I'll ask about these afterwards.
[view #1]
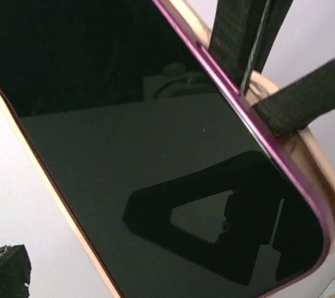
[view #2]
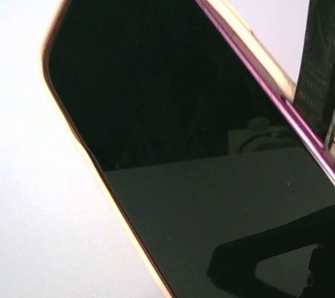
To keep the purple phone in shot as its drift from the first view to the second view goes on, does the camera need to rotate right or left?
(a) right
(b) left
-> a
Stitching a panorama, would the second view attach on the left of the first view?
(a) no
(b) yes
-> b
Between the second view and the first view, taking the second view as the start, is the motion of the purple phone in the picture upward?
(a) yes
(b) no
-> a
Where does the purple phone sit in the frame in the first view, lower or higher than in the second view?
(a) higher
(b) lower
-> a
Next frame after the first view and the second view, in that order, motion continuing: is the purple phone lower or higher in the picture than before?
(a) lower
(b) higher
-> a
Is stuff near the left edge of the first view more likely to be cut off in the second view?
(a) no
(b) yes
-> a
